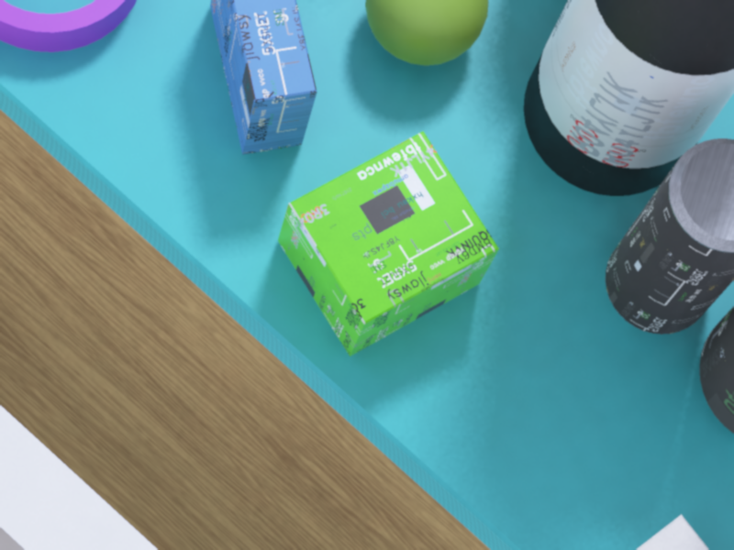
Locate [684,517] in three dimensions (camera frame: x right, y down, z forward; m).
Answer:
(0.151, 0.115, 1.147)

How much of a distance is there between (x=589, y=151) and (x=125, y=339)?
0.975 meters

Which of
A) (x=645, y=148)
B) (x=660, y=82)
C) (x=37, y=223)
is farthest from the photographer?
(x=37, y=223)

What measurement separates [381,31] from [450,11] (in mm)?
36

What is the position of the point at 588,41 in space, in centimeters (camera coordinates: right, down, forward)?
(9.8, -10.4, 107.5)

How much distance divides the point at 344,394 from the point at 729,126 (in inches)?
9.55

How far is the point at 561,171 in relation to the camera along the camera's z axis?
3.893ft

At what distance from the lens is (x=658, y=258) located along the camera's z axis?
1093 millimetres

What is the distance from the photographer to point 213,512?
203.0cm

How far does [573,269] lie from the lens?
1.179 metres

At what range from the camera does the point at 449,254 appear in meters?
1.114

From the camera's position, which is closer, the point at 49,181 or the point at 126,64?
the point at 126,64

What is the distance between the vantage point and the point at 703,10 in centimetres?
98.7

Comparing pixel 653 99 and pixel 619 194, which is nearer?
pixel 653 99

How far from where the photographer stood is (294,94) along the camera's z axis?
1113 millimetres

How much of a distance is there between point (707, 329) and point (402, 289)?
168 millimetres

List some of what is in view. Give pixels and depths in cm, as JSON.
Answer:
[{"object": "box", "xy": [386, 243], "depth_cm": 111.2}]

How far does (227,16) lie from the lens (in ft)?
3.755
